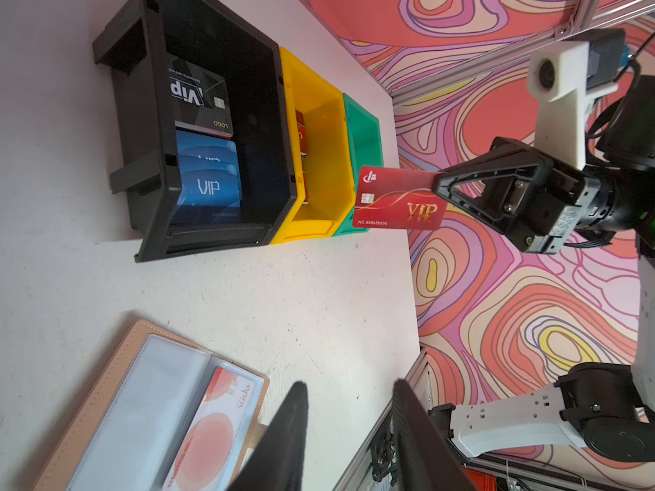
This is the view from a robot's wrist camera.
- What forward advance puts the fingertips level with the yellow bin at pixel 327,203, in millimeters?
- 307 mm
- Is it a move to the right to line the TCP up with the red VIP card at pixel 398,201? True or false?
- True
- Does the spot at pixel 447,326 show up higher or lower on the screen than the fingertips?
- Higher
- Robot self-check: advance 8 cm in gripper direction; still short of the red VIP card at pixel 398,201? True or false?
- True
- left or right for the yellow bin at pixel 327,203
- Left
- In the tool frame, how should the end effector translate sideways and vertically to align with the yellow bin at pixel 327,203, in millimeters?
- Left 27 mm; down 41 mm
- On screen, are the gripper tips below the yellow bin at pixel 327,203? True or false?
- True
